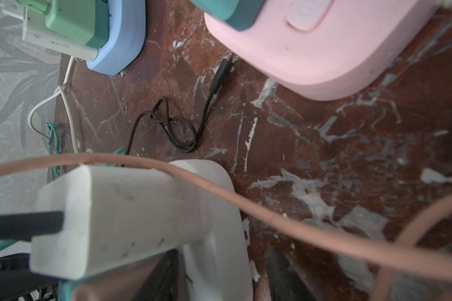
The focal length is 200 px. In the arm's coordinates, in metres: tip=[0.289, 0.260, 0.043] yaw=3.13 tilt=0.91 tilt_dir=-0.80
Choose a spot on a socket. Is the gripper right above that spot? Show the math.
Socket: at (213, 209)
Spot straight below the gripper: (254, 238)
Gap right in the picture ≈ -0.009 m
Gap up in the picture ≈ 0.018 m
Picture right, in the arm's axes = (cos(yaw), sin(yaw)) = (cos(3.13), sin(3.13)) = (-1.000, 0.012)
Picture up, in the arm's axes = (-sin(yaw), cos(yaw)) = (-0.012, -1.000)
Move = gap right × picture right + gap up × picture up = -0.009 × (-1.000, 0.012) + 0.018 × (-0.012, -1.000) = (0.009, -0.018) m
New position = tip + move = (0.289, 0.260) + (0.009, -0.018) = (0.298, 0.242) m
Length of the move = √(0.009² + (-0.018)²) = 0.02012 m
Lined up (within 0.02 m)? 0.02012 ≥ 0.02, so no
